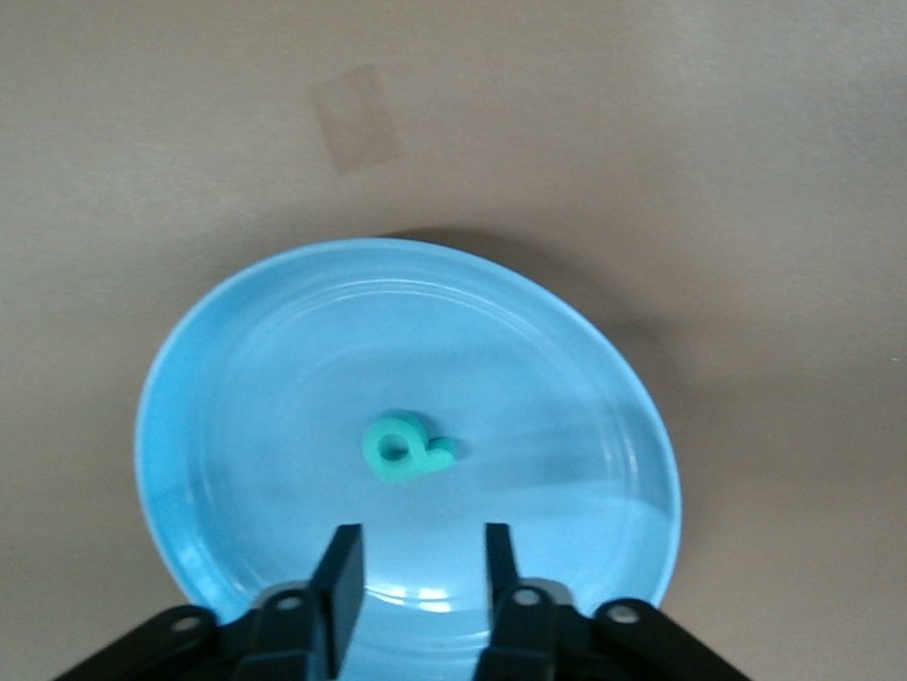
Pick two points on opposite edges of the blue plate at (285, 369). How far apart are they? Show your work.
Real span ≈ 18.8 cm
Opposite edges: (135, 459), (675, 459)
Span in pixels = 675 - 135 = 540 px
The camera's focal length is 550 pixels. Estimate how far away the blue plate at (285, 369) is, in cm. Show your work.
Distance = focal length · real span / span in pixels = 550 · 18.8 / 540 = 19.1 cm
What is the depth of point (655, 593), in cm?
18.9
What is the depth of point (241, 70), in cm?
17.7
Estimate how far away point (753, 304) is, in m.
0.18
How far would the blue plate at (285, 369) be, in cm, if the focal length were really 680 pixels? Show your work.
Distance = focal length · real span / span in pixels = 680 · 18.8 / 540 = 23.7 cm
